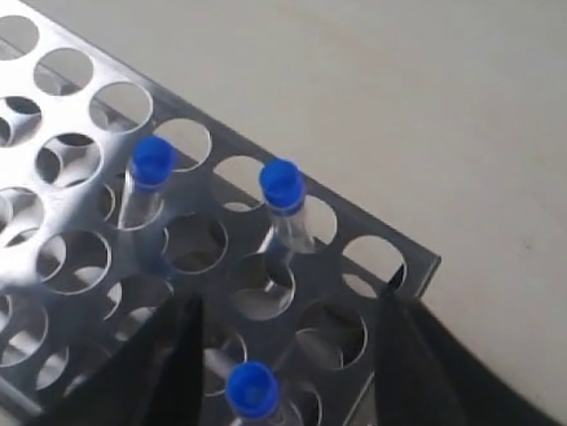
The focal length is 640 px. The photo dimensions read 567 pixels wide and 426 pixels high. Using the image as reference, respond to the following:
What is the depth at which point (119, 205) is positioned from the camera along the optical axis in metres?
0.21

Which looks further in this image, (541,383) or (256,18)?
(256,18)

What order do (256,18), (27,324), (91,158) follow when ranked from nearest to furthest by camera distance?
(27,324)
(91,158)
(256,18)

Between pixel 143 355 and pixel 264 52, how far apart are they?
0.29 m

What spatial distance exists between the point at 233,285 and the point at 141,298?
0.093 feet

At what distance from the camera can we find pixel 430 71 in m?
0.36

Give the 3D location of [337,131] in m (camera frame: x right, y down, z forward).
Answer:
(0.029, -0.043, 0.336)

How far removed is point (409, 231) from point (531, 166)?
0.08 metres

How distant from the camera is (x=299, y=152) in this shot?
0.33 metres

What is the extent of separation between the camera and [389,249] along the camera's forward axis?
0.21 metres

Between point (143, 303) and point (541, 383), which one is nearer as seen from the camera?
point (143, 303)

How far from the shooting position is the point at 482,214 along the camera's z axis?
0.32 m

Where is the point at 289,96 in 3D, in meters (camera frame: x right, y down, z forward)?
(0.003, -0.063, 0.344)

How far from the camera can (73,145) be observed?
0.726ft

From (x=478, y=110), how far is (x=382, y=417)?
10.53 inches

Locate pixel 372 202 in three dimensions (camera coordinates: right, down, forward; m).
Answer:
(0.044, -0.005, 0.318)

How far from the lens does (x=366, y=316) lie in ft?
0.64

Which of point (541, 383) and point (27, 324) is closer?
point (27, 324)

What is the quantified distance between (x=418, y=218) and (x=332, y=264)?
0.409 ft

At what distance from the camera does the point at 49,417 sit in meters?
0.08

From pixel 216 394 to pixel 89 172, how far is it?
86 millimetres

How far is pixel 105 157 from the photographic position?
0.712ft

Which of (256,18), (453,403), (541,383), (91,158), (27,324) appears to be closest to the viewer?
(453,403)
